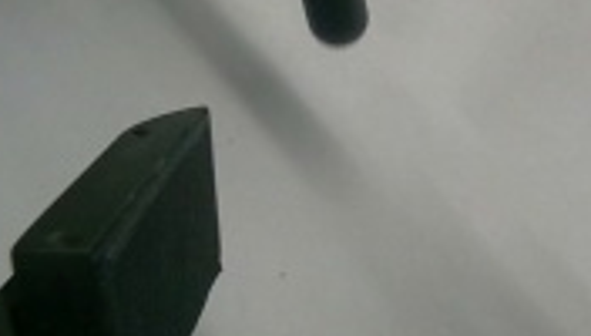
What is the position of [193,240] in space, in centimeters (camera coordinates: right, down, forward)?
(-1.3, 0.9, 9.7)

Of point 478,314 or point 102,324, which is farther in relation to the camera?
point 478,314

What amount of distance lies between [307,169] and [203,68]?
44 millimetres

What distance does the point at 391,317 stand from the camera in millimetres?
162

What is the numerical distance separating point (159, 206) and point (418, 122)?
107mm

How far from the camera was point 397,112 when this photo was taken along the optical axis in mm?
183

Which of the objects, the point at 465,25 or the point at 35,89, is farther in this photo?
the point at 35,89

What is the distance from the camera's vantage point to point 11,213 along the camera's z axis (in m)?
0.196

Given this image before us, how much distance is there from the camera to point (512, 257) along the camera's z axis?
0.161 meters

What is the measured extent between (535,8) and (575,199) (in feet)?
0.183

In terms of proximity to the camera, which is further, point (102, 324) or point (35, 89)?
point (35, 89)

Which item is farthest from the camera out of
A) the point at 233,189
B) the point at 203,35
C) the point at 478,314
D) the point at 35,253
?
the point at 203,35

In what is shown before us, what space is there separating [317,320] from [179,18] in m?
0.098

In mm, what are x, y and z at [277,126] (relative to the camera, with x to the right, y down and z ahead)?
(-4, -11, 190)

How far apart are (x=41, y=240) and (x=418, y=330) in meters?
0.103

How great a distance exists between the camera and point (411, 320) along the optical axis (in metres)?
0.161

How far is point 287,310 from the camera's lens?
0.168 m

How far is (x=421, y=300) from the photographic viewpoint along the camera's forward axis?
0.162 meters

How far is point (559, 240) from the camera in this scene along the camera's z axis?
0.160m

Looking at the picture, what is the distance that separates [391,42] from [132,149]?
0.114 m

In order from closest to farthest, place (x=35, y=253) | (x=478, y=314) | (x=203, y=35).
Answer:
1. (x=35, y=253)
2. (x=478, y=314)
3. (x=203, y=35)

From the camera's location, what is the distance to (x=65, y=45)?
0.217 metres

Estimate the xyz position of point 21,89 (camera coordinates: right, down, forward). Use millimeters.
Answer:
(-75, -22, 213)
